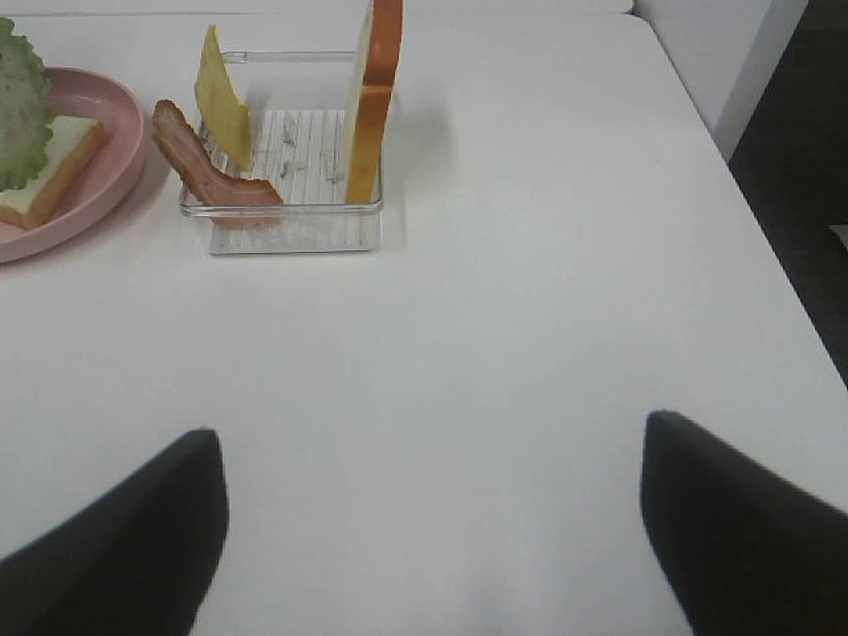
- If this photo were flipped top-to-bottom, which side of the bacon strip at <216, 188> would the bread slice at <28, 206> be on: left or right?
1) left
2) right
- 1
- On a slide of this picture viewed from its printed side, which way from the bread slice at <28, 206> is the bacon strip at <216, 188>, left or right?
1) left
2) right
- 2
